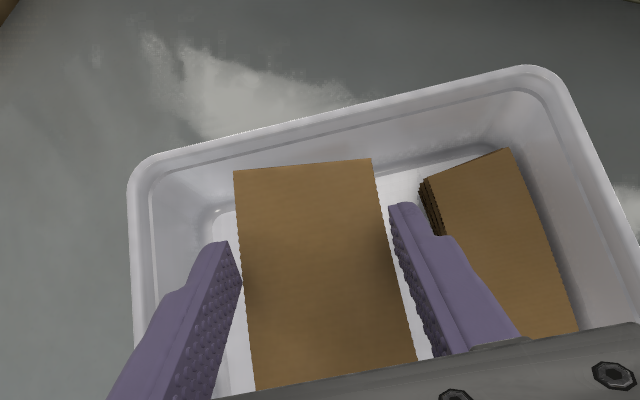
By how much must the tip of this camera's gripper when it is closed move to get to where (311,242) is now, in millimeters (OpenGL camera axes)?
(0, 1, -5)

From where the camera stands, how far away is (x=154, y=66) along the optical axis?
0.366 m

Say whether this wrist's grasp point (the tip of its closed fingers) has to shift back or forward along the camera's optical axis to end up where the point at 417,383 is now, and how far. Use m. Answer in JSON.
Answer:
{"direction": "back", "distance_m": 0.093}

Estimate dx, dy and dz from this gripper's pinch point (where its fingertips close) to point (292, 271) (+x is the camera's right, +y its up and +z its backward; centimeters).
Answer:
(-0.8, -1.0, -0.2)

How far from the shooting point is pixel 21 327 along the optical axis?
1.015 ft

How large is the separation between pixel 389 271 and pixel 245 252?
0.185 feet

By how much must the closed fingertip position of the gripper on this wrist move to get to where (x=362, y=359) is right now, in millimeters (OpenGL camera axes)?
(18, -39, 11)

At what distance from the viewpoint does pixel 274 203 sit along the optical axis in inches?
6.44

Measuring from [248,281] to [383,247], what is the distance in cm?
5.3

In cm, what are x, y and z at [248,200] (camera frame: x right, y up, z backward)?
(-3.0, 0.0, -16.6)

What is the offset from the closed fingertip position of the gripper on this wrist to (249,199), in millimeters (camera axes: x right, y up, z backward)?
(-26, 17, -14)

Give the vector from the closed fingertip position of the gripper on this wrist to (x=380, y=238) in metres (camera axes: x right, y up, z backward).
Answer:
(0.026, 0.002, -0.001)

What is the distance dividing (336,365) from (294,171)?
0.251 feet

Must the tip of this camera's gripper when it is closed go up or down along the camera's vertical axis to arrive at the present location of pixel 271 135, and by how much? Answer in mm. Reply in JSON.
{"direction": "up", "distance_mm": 55}

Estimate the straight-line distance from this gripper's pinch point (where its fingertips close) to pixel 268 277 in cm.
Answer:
2.1

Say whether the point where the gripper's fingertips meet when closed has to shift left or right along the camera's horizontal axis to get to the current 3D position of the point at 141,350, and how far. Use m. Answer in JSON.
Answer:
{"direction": "left", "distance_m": 0.042}

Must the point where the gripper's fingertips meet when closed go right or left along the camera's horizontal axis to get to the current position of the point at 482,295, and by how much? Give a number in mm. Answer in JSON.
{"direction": "right", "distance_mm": 39}

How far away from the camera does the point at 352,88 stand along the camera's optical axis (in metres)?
0.333

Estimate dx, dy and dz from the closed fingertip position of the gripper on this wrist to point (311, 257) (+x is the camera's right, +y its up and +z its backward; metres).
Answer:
(0.000, -0.005, -0.003)

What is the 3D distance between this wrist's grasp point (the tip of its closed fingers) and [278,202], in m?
0.024
